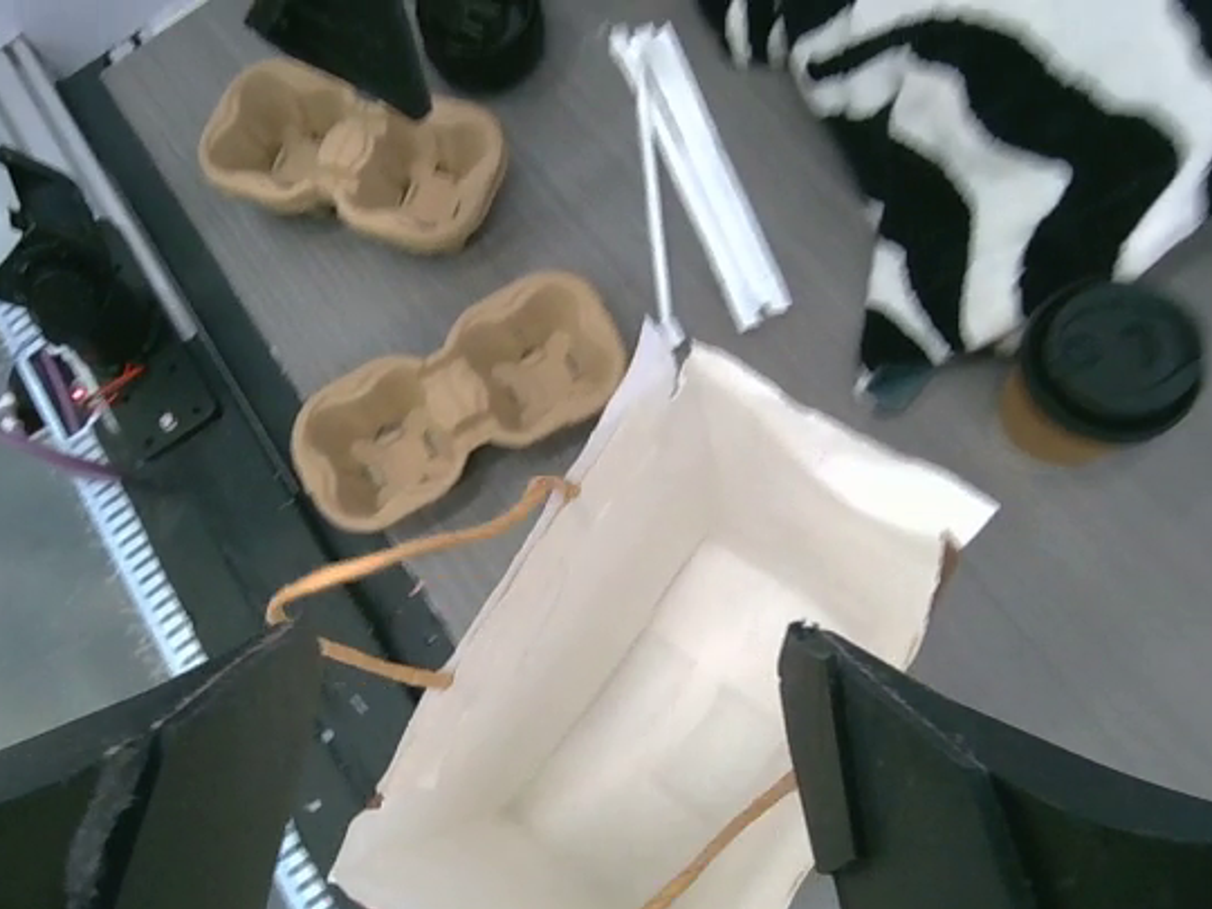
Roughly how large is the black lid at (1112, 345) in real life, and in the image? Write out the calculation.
Real span: about 8.1 cm
Opposite edges: (1112, 283), (1112, 441)
Span in the image = 441 - 283 = 158 px
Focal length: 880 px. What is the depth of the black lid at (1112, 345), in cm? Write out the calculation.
Depth = focal length * real span / span in the image = 880 * 8.1 / 158 = 45.1 cm
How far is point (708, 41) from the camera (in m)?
0.630
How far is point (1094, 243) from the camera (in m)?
0.462
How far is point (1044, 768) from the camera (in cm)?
8.5
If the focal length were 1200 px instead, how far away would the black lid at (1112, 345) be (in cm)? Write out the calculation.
Depth = focal length * real span / span in the image = 1200 * 8.1 / 158 = 61.5 cm
